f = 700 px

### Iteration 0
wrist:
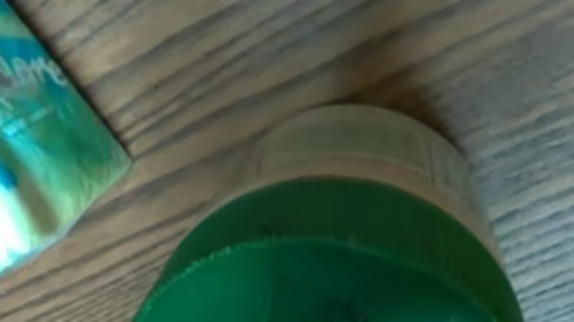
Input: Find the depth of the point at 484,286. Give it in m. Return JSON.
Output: {"answer_m": 0.096}

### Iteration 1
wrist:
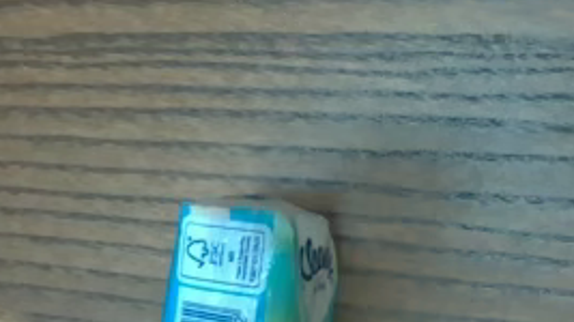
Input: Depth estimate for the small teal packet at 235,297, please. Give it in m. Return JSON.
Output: {"answer_m": 0.130}
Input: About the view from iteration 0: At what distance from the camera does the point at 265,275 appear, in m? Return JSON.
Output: {"answer_m": 0.096}

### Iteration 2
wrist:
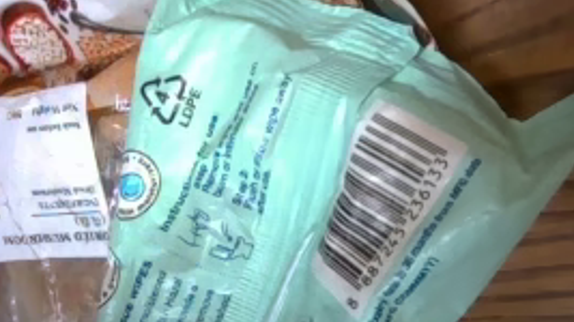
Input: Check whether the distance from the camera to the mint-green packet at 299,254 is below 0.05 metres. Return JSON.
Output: {"answer": false}
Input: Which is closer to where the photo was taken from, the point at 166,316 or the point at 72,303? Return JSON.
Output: {"answer": "point at 166,316"}

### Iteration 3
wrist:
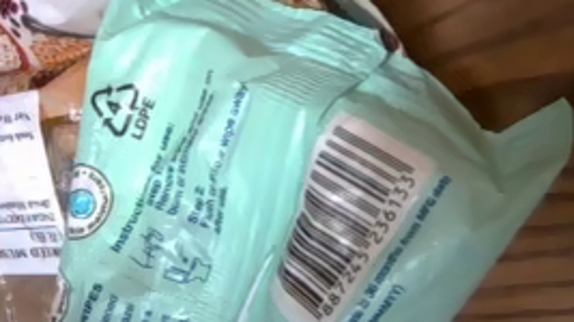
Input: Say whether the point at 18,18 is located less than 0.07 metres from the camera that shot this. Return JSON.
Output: {"answer": false}
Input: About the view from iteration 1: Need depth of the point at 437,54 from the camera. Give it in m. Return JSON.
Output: {"answer_m": 0.183}

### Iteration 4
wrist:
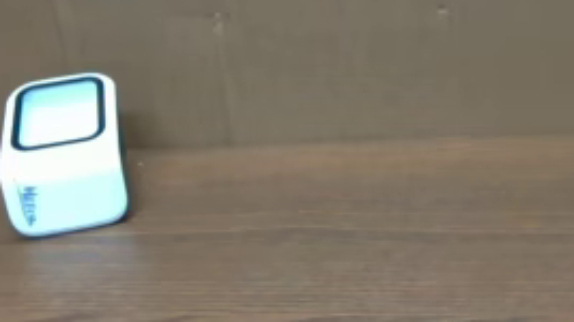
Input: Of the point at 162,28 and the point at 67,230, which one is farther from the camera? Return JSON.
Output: {"answer": "point at 162,28"}
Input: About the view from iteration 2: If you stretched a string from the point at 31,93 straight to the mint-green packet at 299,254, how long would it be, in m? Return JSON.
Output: {"answer_m": 0.080}
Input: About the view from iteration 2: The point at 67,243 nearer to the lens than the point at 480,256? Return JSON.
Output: {"answer": false}
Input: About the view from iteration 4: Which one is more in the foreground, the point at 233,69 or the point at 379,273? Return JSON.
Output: {"answer": "point at 379,273"}
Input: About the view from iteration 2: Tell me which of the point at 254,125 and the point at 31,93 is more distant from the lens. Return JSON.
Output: {"answer": "point at 31,93"}
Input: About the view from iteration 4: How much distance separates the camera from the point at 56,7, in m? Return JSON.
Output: {"answer_m": 0.634}
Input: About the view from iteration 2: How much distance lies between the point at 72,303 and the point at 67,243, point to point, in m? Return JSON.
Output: {"answer_m": 0.014}
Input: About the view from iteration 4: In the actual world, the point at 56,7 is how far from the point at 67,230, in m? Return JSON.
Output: {"answer_m": 0.221}
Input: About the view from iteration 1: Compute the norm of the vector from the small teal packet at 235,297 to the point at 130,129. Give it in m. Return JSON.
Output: {"answer_m": 0.079}
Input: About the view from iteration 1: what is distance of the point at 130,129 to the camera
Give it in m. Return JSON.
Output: {"answer_m": 0.192}
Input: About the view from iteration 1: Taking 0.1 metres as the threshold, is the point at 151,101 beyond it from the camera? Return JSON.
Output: {"answer": true}
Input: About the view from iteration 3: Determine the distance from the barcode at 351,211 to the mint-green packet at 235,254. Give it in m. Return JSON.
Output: {"answer_m": 0.025}
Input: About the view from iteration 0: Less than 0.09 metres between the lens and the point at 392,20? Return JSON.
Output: {"answer": false}
